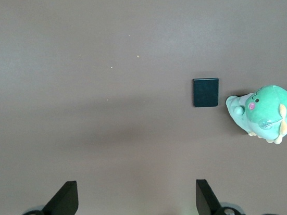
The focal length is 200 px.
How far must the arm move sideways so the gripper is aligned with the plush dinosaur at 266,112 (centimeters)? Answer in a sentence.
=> Taken left-right from the claw, the plush dinosaur at 266,112 is located 26.4 cm right.
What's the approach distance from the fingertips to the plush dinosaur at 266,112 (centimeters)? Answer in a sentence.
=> Measured along the approach axis, the fingertips are short of the plush dinosaur at 266,112 by 27.0 cm.
